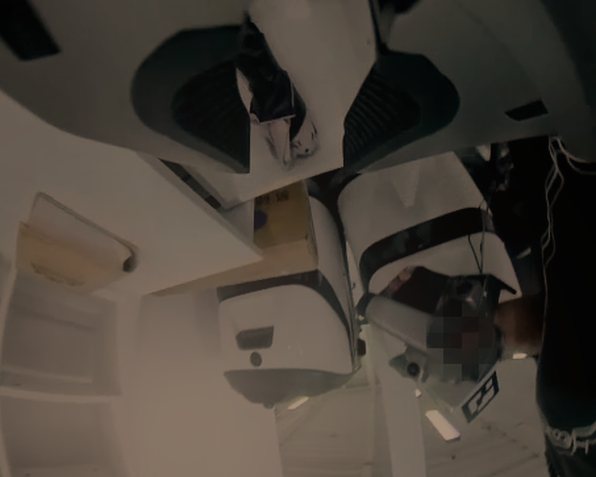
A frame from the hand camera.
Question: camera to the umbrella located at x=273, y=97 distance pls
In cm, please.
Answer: Close to 25 centimetres.

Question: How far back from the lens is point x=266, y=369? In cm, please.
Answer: Roughly 61 centimetres.

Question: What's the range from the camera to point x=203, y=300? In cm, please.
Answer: 95 centimetres, roughly.

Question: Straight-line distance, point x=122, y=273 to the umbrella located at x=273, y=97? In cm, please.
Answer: 33 centimetres

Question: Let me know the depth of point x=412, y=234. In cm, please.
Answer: About 53 centimetres.

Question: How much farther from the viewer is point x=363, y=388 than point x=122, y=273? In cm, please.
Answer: By about 414 centimetres.

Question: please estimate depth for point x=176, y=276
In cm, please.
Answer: The depth is 36 centimetres.

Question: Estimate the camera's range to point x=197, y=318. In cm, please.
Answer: About 87 centimetres.

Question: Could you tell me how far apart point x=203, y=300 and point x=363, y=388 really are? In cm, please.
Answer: 566 centimetres

